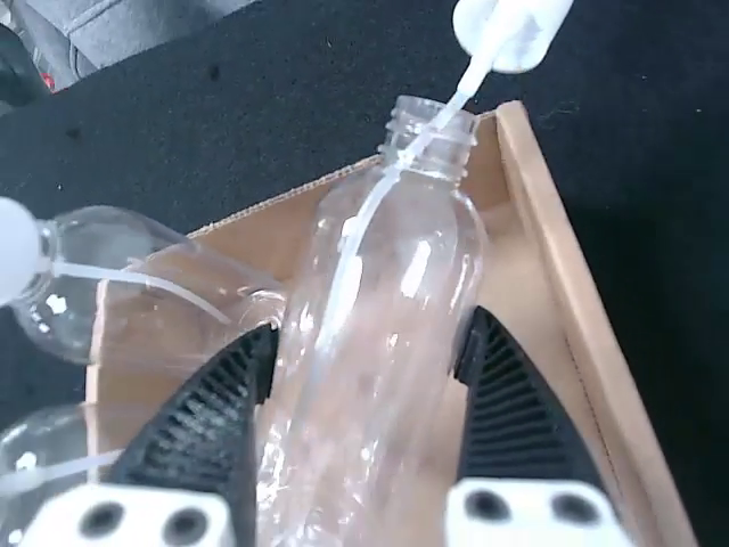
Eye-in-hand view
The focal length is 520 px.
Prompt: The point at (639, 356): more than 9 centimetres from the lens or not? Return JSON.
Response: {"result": true}

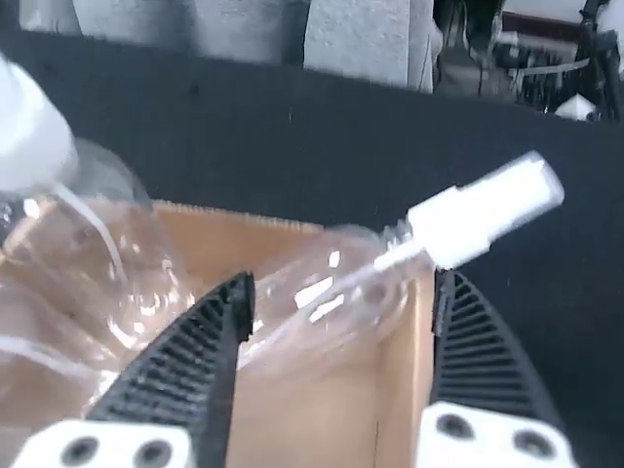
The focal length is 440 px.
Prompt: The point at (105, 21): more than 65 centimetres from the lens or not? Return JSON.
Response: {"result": false}

